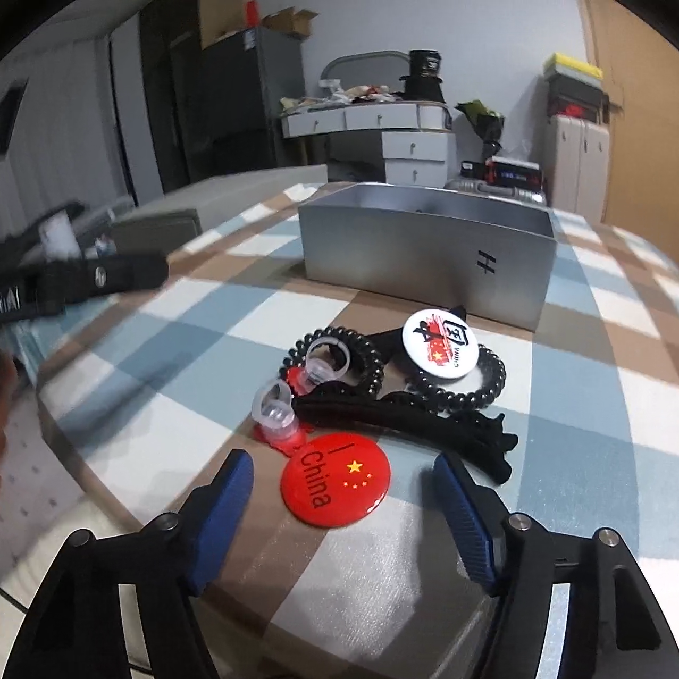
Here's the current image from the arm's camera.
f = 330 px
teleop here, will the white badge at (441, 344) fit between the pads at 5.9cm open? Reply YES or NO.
YES.
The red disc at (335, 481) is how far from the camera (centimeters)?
11.8cm.
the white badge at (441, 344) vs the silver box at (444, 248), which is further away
The silver box.
